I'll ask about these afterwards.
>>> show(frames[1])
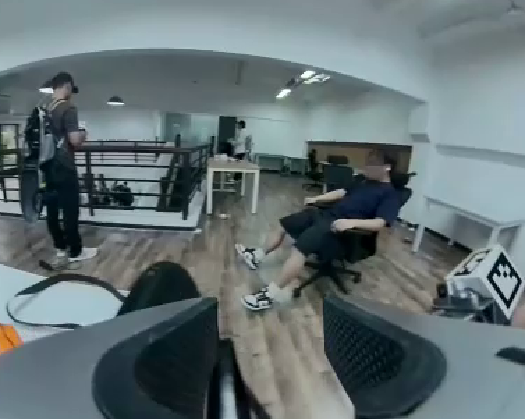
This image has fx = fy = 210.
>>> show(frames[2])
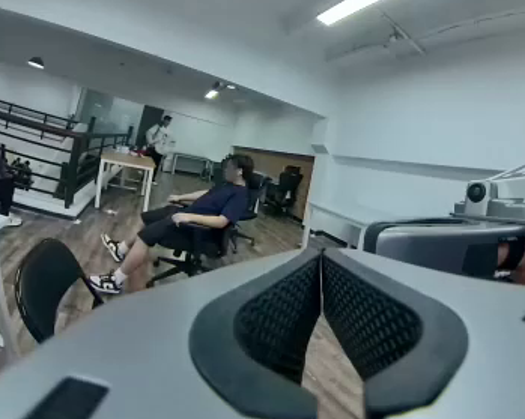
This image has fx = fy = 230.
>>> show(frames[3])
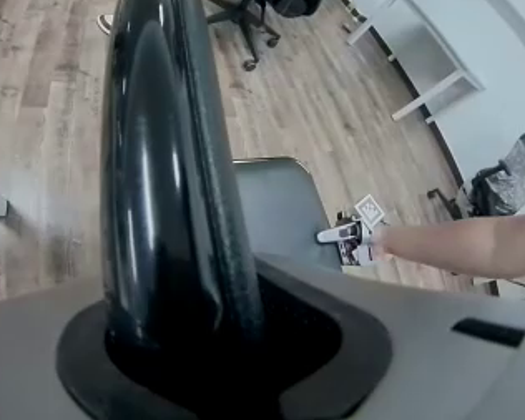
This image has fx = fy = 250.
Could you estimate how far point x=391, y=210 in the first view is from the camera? Point x=391, y=210 in the first view sits about 1.38 meters away.
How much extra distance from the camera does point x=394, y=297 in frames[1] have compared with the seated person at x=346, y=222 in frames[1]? By about 0.28 meters.
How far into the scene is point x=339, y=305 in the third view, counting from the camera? That's 0.08 meters.
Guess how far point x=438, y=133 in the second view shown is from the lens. Point x=438, y=133 in the second view shown sits about 2.06 meters away.
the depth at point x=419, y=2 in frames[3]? The depth is 2.08 meters.
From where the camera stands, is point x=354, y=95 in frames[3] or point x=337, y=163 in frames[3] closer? Point x=337, y=163 in frames[3] is nearer the lens.
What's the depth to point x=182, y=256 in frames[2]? About 2.23 meters.
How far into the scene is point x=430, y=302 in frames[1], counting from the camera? About 1.45 meters.
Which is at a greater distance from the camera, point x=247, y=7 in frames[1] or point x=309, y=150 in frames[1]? Point x=309, y=150 in frames[1] is the farther one.
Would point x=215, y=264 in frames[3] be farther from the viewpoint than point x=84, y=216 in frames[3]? No
